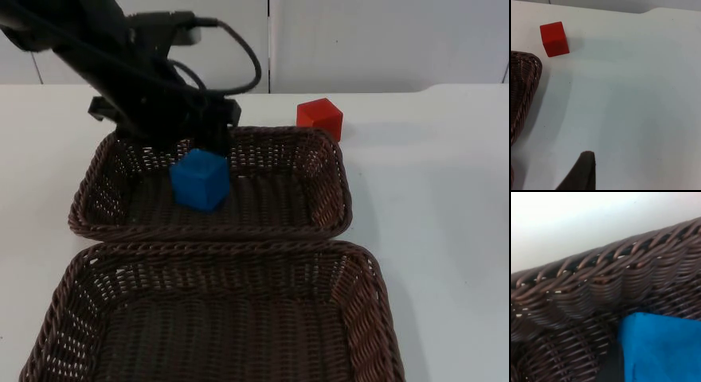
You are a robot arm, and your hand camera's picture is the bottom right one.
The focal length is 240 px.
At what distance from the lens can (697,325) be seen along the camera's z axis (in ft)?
0.477

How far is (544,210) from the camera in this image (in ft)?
0.688

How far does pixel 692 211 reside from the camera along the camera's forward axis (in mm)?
234

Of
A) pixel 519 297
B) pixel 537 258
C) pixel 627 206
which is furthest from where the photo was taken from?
pixel 627 206

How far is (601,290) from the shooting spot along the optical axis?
0.163m

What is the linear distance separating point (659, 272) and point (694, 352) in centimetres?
6.0

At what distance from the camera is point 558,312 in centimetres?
16.8

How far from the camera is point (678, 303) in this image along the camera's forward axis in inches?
8.06

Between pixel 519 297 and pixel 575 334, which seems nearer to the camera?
pixel 519 297

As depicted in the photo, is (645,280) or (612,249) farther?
(645,280)

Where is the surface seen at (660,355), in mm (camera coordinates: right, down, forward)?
(31, 39, 139)

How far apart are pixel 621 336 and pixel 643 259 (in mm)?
57

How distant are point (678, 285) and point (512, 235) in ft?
0.476

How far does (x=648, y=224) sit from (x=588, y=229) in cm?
5.6

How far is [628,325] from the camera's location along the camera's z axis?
152 millimetres

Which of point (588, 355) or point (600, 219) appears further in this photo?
point (600, 219)

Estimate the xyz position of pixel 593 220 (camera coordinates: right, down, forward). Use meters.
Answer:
(-0.011, -0.059, 0.216)

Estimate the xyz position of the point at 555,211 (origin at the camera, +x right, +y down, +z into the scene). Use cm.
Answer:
(-4.4, -6.5, 21.1)

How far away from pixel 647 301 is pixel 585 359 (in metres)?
0.068

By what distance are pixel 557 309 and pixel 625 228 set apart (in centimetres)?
10.2

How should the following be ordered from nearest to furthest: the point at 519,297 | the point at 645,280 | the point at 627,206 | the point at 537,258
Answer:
the point at 519,297, the point at 645,280, the point at 537,258, the point at 627,206

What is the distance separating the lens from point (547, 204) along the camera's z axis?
0.693 feet

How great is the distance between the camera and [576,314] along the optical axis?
180mm
